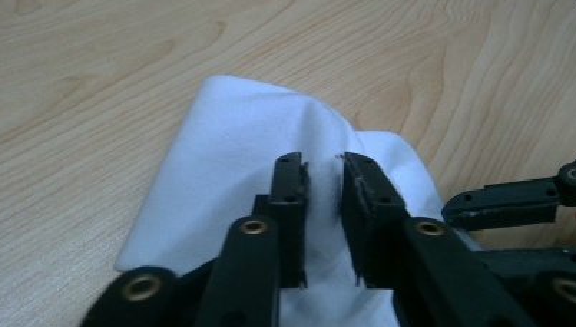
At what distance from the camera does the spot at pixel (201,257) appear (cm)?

It's 9.6 cm away.

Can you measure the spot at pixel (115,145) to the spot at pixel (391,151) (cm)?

They're about 11.8 cm apart.

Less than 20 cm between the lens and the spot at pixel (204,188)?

Yes.

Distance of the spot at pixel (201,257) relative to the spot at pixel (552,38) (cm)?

Best guess: 32.8 cm.

